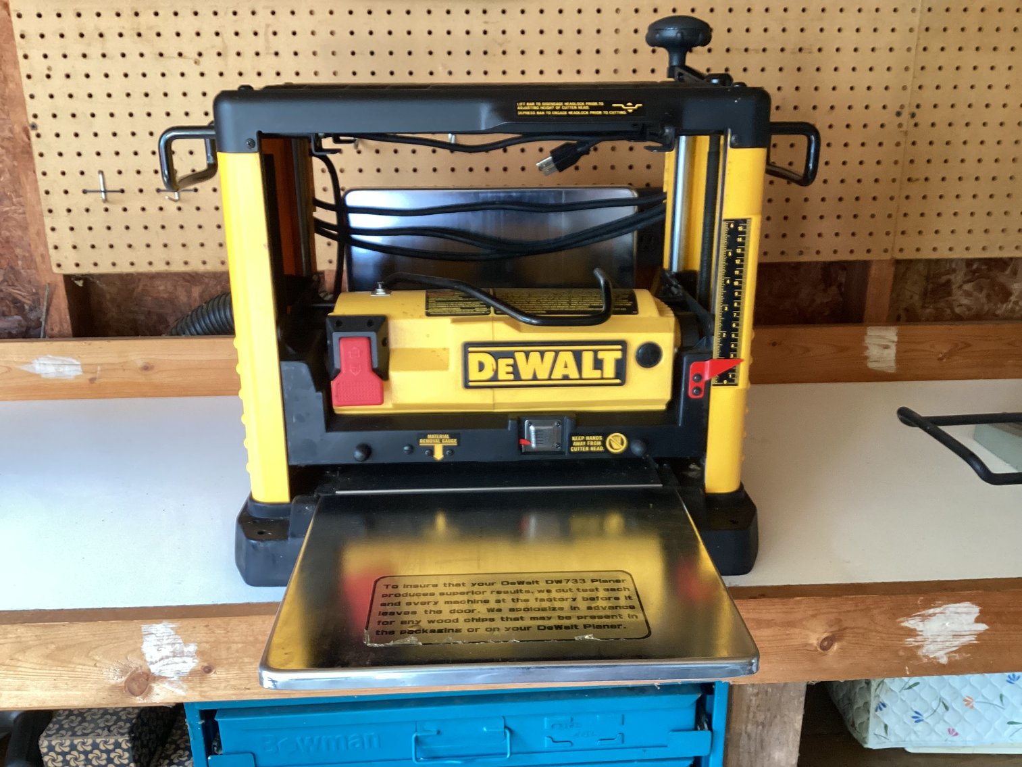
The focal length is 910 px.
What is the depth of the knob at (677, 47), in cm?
82.5
